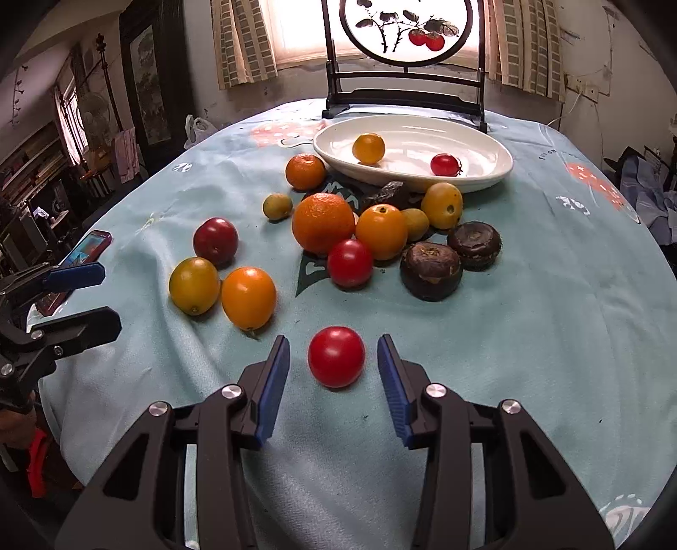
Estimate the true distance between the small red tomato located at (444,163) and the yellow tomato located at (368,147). 8.7 centimetres
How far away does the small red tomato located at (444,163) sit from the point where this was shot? 23.6 centimetres
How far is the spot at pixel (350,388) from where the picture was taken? 12.5 centimetres
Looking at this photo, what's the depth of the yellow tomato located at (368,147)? 26.6 centimetres
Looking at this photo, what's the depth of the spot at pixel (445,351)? 13.2 centimetres
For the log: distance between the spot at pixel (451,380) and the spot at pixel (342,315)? 7.5 centimetres
